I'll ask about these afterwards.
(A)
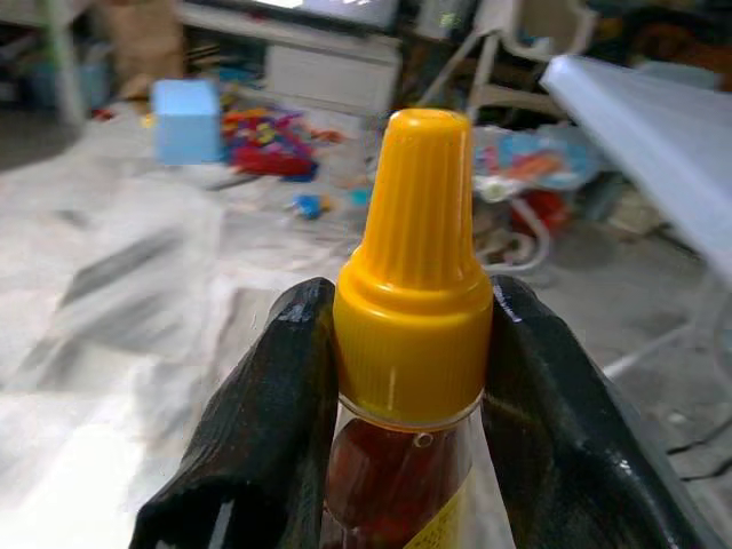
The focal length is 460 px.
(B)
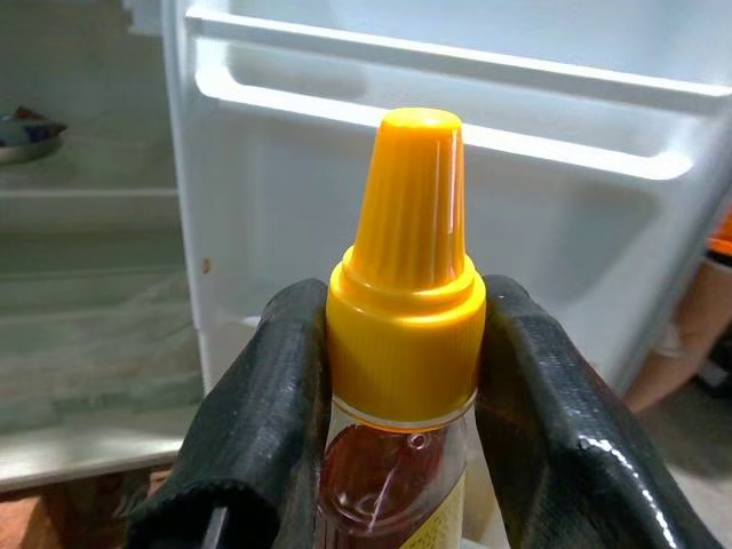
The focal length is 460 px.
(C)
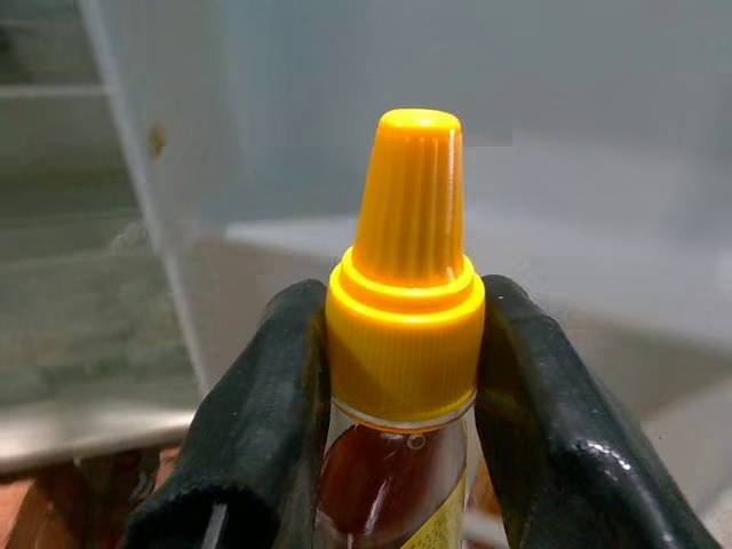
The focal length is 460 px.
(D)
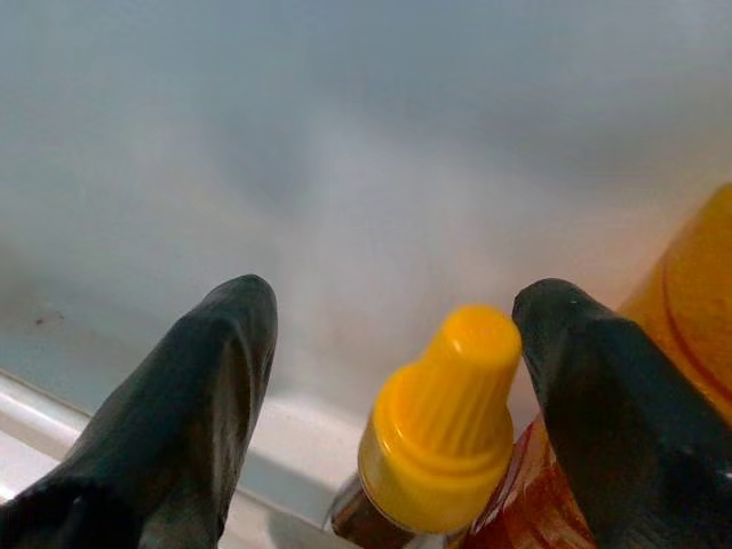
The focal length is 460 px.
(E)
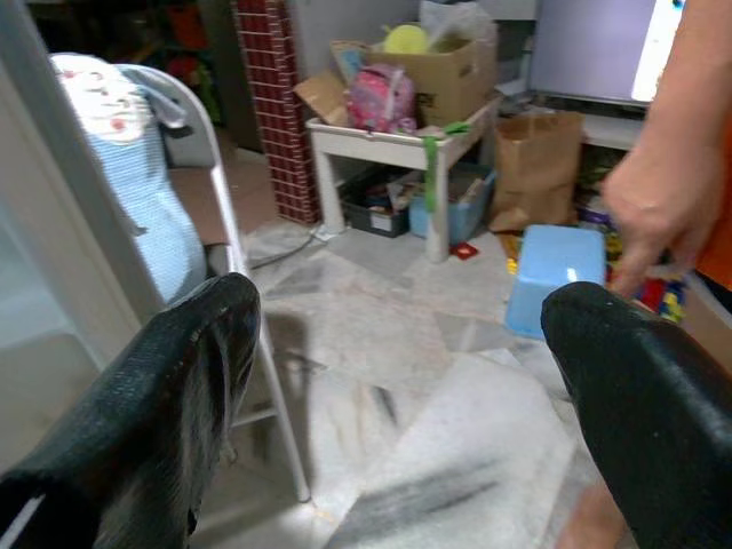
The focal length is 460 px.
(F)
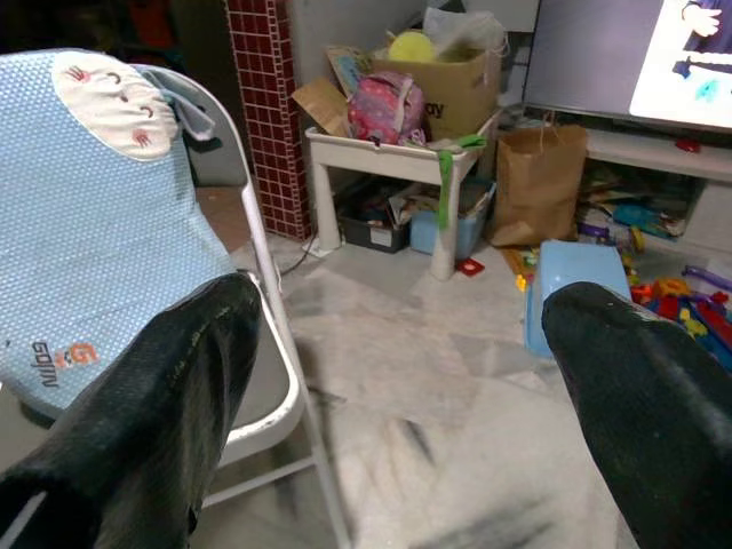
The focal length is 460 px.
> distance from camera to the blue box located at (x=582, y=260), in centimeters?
Roughly 117.5 cm
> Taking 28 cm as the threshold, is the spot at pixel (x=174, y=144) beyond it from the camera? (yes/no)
Yes
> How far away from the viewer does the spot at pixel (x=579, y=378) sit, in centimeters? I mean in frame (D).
Roughly 7.2 cm
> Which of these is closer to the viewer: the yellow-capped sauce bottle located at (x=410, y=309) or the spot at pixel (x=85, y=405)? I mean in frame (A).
The yellow-capped sauce bottle located at (x=410, y=309)
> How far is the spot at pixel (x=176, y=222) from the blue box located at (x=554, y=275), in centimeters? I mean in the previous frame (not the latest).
Roughly 83.5 cm
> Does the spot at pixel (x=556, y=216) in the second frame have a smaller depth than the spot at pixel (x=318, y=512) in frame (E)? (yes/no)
Yes
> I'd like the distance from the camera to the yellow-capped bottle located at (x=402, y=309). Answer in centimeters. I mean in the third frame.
Roughly 7.1 cm
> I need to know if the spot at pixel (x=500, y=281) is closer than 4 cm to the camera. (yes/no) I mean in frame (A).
No
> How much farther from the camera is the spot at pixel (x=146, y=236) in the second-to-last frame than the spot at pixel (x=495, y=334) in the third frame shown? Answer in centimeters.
64.4 cm
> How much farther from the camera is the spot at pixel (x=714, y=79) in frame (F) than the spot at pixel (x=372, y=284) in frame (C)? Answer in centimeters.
126.7 cm
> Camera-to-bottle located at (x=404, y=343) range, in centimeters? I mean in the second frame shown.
Roughly 7.2 cm
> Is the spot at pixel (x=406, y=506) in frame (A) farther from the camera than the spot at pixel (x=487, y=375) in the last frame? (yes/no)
No
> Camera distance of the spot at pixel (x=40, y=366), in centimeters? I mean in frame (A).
Roughly 93.1 cm
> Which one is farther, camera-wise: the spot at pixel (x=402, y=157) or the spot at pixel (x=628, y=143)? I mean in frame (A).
The spot at pixel (x=628, y=143)
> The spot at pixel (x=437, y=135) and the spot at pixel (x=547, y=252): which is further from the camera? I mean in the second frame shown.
The spot at pixel (x=547, y=252)
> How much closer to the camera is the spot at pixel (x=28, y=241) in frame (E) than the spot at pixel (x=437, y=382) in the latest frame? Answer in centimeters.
73.0 cm
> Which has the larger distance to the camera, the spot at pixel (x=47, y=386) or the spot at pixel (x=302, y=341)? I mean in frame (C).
The spot at pixel (x=47, y=386)
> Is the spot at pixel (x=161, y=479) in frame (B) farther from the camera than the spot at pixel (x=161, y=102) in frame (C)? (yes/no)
Yes
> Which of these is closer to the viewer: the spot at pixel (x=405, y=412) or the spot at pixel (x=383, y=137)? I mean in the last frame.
The spot at pixel (x=405, y=412)
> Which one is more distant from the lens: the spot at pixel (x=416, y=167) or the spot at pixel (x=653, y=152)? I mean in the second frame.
The spot at pixel (x=653, y=152)
